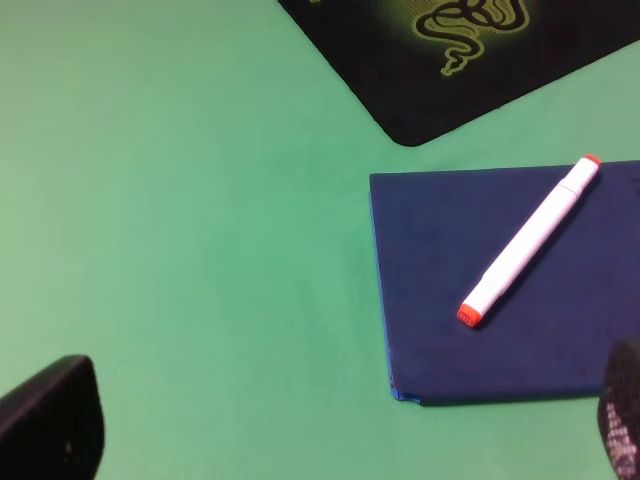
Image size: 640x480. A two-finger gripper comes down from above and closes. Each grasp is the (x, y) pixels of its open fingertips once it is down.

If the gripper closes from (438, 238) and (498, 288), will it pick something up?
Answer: No

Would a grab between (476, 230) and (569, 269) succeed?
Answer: Yes

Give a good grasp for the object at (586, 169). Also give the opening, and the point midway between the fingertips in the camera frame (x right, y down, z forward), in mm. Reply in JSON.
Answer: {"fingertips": [[506, 221], [558, 253]], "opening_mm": 38, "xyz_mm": [134, -4, 396]}

